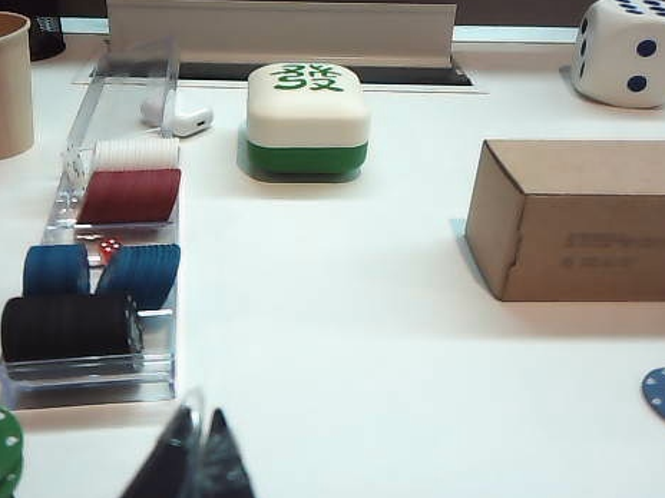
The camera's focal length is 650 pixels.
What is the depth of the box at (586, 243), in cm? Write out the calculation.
Actual size ≈ 8.9 cm
Endpoints: (586, 140), (586, 301)
Apparent size = 301 - 140 = 161 px
Depth = focal length · actual size / apparent size = 650 · 8.9 / 161 = 35.9 cm
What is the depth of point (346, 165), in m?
0.452
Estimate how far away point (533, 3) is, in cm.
70.7
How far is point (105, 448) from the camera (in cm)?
27.0
